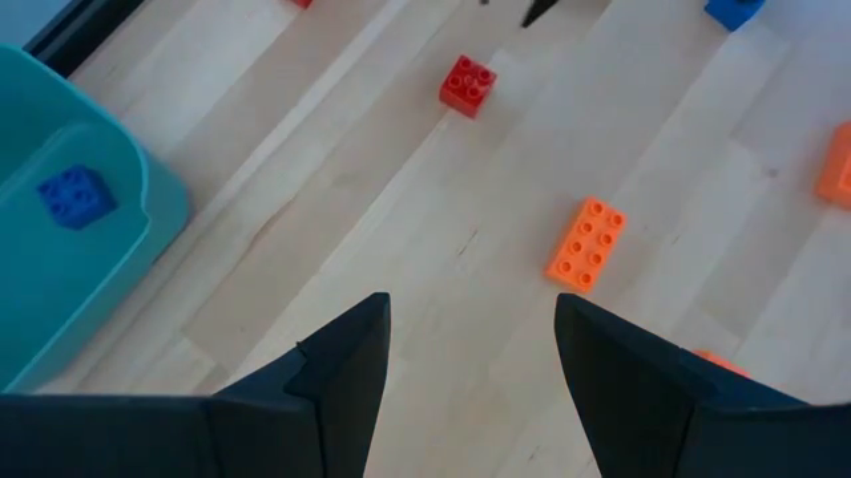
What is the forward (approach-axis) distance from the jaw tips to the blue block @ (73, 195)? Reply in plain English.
Looks like 18.1 centimetres.

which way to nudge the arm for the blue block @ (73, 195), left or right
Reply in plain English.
left

